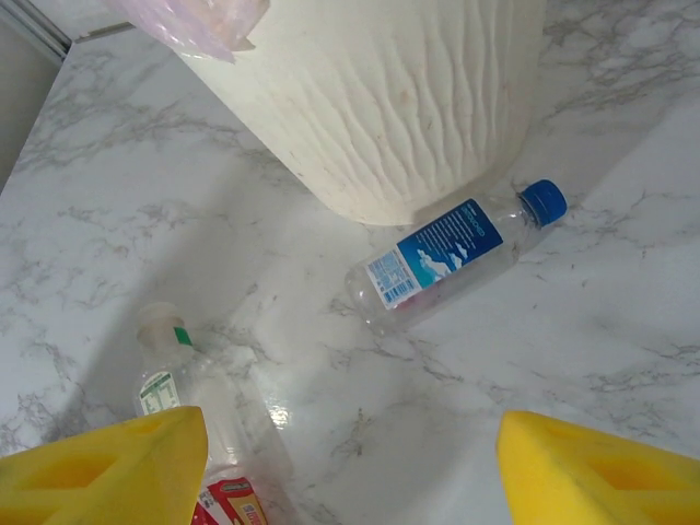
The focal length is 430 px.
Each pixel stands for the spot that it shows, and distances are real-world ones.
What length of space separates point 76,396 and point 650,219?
1.734ft

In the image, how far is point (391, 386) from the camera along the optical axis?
1.062 ft

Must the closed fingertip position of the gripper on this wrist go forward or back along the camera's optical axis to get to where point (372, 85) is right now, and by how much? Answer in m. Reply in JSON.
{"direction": "forward", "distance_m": 0.122}

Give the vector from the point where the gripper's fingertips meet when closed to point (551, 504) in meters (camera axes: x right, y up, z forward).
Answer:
(0.033, -0.003, -0.023)

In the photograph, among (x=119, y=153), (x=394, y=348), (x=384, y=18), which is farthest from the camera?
(x=119, y=153)

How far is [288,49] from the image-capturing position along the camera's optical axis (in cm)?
19.1

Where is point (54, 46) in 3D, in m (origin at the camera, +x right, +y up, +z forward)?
(-0.519, 0.386, 0.749)

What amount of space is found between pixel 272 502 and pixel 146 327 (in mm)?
177

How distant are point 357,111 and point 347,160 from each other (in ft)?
0.162

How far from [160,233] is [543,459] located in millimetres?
470

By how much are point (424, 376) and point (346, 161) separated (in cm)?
16.5

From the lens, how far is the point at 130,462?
0.067 meters

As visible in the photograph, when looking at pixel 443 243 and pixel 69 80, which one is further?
pixel 69 80

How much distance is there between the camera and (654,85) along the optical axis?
0.341 meters

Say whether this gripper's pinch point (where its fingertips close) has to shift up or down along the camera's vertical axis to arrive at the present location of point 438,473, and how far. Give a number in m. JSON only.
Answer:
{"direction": "down", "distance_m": 0.105}

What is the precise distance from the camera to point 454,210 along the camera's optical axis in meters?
0.301

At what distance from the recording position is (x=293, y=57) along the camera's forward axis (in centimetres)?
19.6

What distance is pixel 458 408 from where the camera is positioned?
0.990ft

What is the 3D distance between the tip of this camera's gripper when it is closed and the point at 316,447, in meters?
0.255

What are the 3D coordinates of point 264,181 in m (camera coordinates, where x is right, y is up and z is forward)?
(-0.089, 0.088, 0.447)

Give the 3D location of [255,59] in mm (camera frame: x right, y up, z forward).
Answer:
(-44, 96, 199)

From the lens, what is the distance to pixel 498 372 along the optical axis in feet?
0.990

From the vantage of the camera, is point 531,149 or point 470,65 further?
point 531,149

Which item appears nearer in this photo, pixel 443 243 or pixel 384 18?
pixel 384 18

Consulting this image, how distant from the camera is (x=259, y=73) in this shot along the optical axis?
0.682ft

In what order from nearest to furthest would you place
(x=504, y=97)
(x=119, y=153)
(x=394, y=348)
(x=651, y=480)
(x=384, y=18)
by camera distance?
(x=651, y=480)
(x=384, y=18)
(x=504, y=97)
(x=394, y=348)
(x=119, y=153)

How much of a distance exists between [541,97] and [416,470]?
322mm
